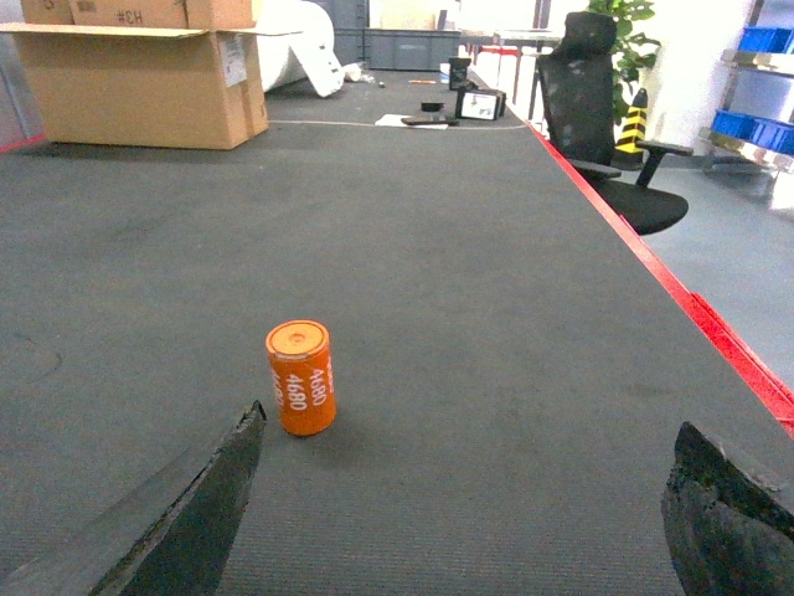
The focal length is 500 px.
The estimated width of the container seen at column 299, row 344 is 4.3 cm.
The object referred to as the container seen at column 299, row 344 is roughly 9.1 cm long.
The camera sees the container seen at column 299, row 344 at a depth of 36.5 cm.
